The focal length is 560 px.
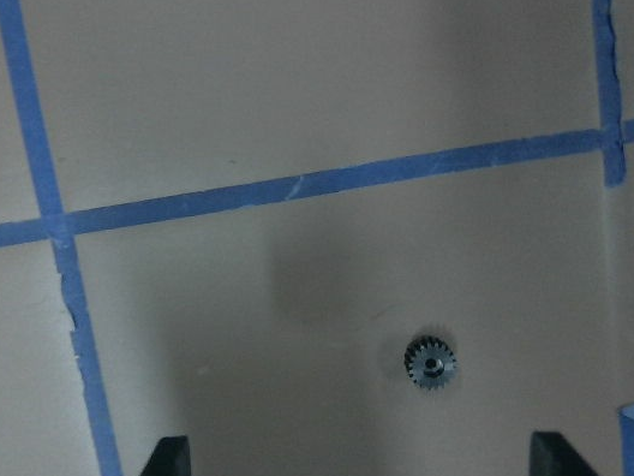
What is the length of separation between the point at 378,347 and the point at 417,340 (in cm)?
1.8

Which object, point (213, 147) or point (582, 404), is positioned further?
point (582, 404)

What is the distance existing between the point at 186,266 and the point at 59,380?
0.257ft

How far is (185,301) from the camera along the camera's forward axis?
0.806ft

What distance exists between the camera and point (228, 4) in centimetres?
23.0

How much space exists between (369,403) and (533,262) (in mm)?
97

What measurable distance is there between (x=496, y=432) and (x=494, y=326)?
0.051 metres

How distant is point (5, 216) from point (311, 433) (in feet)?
0.543

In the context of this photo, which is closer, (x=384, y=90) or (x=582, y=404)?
(x=384, y=90)

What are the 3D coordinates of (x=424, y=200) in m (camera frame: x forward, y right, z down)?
(0.243, 0.047, -0.016)

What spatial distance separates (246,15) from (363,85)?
0.056 m

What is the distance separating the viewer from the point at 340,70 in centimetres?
23.5

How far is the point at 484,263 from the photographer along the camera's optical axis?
247 mm

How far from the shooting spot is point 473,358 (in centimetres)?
25.3

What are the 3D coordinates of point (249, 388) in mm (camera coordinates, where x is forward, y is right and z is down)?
(252, -31, 69)

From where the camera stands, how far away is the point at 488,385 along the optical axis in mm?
255

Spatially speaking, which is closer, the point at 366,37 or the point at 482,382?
the point at 366,37

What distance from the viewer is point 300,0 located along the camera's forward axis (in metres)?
0.231

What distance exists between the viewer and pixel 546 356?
10.00 inches

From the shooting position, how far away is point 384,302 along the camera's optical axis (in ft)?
0.815

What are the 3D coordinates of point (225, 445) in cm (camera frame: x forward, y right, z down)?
(25.5, -4.2, 9.6)
